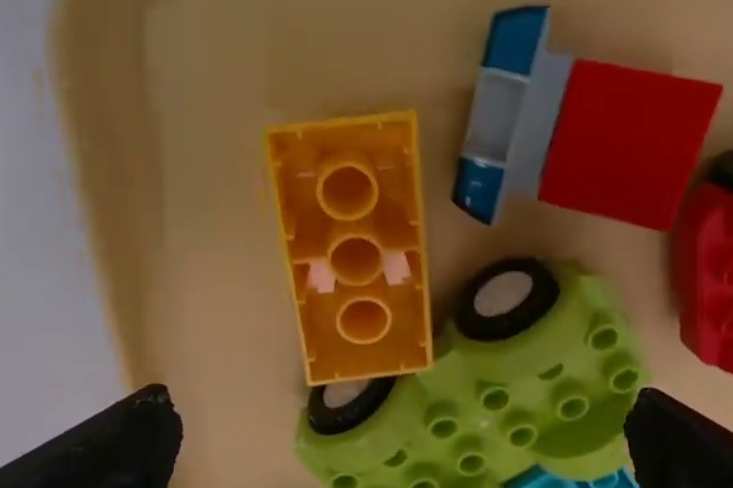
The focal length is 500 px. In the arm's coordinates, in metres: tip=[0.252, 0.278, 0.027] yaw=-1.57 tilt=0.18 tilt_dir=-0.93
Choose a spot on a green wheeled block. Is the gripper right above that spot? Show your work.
Green wheeled block: pixel (477, 427)
Going straight down, the gripper lands at: (383, 331)
Gap right in the picture ≈ 0.027 m
Gap up in the picture ≈ -0.035 m
Picture right, in the arm's axes = (cos(yaw), sin(yaw)) = (cos(-1.57), sin(-1.57)) = (0.001, -1.000)
Picture up, in the arm's axes = (-sin(yaw), cos(yaw)) = (1.000, 0.001)
Move = gap right × picture right + gap up × picture up = 0.027 × (0.001, -1.000) + (-0.035) × (1.000, 0.001) = (-0.035, -0.027) m
Target = tip + move = (0.252, 0.278) + (-0.035, -0.027) = (0.217, 0.251) m
Distance to move = √((-0.035)² + (-0.027)²) = 0.044 m
Lined up (within 0.02 m)? 0.044 ≥ 0.02, so no
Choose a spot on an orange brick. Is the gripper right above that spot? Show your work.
Orange brick: pixel (353, 224)
Going straight down, the gripper lands at: (383, 331)
Gap right in the picture ≈ -0.006 m
Gap up in the picture ≈ 0.027 m
Picture right, in the arm's axes = (cos(yaw), sin(yaw)) = (cos(-1.57), sin(-1.57)) = (0.001, -1.000)
Picture up, in the arm's axes = (-sin(yaw), cos(yaw)) = (1.000, 0.001)
Move = gap right × picture right + gap up × picture up = -0.006 × (0.001, -1.000) + 0.027 × (1.000, 0.001) = (0.027, 0.006) m
Target = tip + move = (0.252, 0.278) + (0.027, 0.006) = (0.279, 0.284) m
Distance to move = √(0.027² + 0.006²) = 0.028 m
Lined up (within 0.02 m)? 0.028 ≥ 0.02, so no
